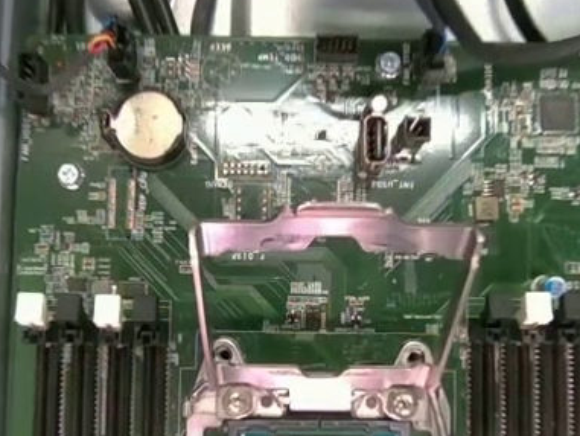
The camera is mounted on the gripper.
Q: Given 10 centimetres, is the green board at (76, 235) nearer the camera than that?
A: no
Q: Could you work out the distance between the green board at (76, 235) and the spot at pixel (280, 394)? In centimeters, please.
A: about 7.6 centimetres
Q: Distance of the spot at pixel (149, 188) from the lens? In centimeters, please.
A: about 18.1 centimetres
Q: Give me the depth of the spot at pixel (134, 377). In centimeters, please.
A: about 16.9 centimetres
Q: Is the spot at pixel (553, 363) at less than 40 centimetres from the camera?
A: yes
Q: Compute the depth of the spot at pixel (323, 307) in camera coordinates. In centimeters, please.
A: about 17.5 centimetres
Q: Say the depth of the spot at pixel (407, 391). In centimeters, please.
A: about 16.8 centimetres
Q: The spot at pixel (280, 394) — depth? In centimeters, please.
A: about 16.5 centimetres
